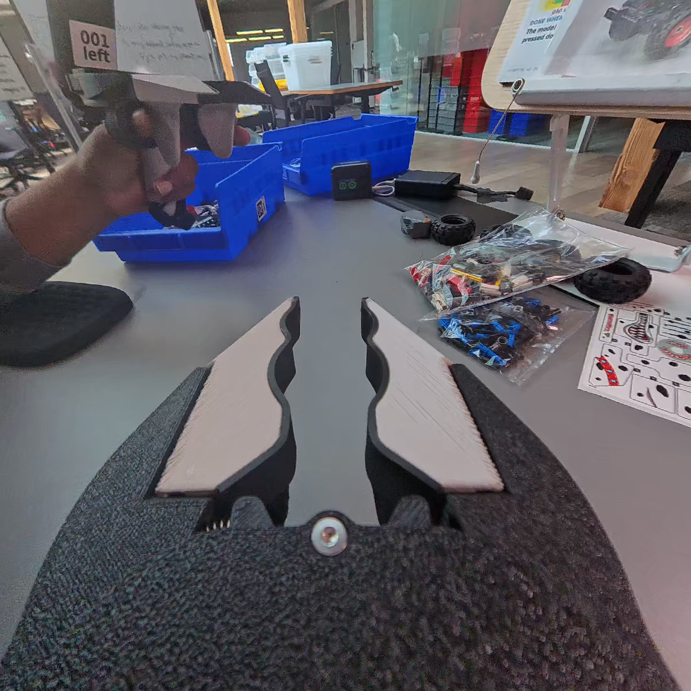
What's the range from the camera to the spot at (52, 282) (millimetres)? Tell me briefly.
It's 391 mm away.
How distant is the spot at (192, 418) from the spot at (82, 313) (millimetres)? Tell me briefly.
roughly 360 mm
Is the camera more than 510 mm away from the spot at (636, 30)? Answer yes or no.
no
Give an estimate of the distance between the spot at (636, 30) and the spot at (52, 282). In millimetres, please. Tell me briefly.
~640 mm
